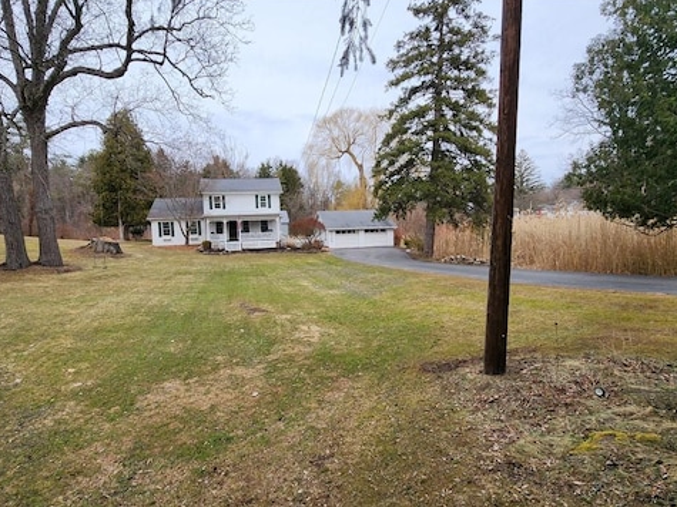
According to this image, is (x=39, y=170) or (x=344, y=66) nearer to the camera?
(x=344, y=66)

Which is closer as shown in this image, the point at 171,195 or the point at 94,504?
the point at 94,504

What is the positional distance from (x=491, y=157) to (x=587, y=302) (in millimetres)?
11884

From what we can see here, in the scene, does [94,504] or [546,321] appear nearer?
[94,504]

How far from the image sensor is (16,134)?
10609 millimetres

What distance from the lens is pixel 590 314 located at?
6.31 meters

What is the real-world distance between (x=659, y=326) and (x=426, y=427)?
13.2ft

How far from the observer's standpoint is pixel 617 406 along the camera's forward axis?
3013 mm

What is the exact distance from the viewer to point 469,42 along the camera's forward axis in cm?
1753

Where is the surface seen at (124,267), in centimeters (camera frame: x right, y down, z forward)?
(-812, 51, 1532)

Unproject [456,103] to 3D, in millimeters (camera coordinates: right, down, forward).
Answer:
(5106, -6525, 18005)

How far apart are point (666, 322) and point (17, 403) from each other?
762cm

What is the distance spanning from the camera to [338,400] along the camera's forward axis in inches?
150

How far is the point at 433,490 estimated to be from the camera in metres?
2.40

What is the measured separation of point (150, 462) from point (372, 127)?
40.0 metres

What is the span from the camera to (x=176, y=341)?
591cm

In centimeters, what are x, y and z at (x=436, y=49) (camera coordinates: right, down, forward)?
(423, -885, 1792)

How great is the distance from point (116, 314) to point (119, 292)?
254 cm

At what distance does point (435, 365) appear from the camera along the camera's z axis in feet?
14.6

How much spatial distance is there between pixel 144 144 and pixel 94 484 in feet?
43.7

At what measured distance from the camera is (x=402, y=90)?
18849 mm

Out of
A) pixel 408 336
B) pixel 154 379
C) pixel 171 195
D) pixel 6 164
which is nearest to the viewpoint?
pixel 154 379

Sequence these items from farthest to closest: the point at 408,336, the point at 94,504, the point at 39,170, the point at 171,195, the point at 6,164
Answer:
the point at 171,195
the point at 39,170
the point at 6,164
the point at 408,336
the point at 94,504
